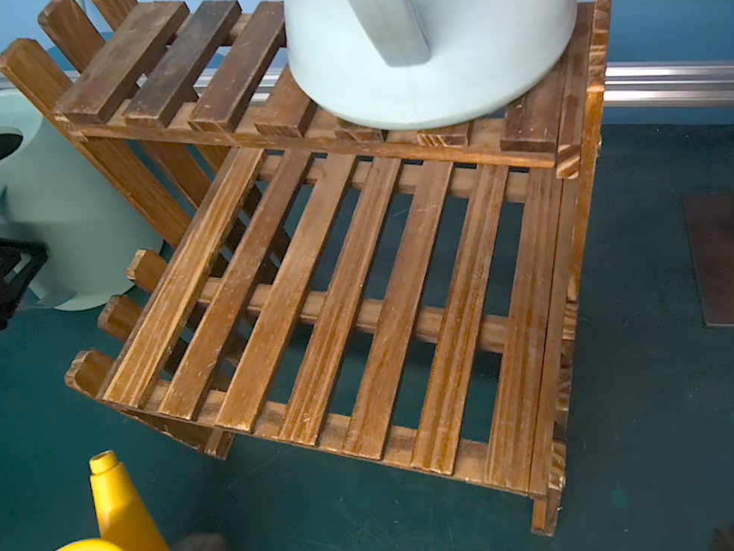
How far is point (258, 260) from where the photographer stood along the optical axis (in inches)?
15.19

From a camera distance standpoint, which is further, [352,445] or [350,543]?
[350,543]

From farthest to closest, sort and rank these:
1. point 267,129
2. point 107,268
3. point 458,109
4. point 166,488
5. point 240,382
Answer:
1. point 107,268
2. point 166,488
3. point 240,382
4. point 267,129
5. point 458,109

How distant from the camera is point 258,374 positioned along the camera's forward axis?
1.100 feet

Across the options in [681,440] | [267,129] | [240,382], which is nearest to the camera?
[267,129]

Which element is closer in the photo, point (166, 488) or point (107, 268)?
point (166, 488)

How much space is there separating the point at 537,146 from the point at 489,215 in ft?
0.450

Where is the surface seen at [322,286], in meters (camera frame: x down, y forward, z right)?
(0.007, 0.399, -0.030)

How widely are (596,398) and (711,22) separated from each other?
349mm

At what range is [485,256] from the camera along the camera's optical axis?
336 millimetres

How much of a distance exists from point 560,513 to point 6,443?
0.527 metres

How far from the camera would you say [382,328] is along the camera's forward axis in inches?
12.99

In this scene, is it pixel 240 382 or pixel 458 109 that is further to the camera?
pixel 240 382

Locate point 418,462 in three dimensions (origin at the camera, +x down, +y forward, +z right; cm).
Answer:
(9.7, 27.8, 3.0)

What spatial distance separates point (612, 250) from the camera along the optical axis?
470 mm

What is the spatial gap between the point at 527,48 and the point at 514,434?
18.4cm

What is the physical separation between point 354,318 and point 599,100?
0.666 ft

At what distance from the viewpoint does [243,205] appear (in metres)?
0.463

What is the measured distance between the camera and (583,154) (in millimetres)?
212

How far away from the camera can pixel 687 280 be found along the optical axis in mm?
433

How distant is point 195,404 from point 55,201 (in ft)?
0.782

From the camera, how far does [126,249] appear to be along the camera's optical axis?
527mm

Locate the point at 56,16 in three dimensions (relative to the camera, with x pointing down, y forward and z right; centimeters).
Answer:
(-13.5, 31.8, -17.1)
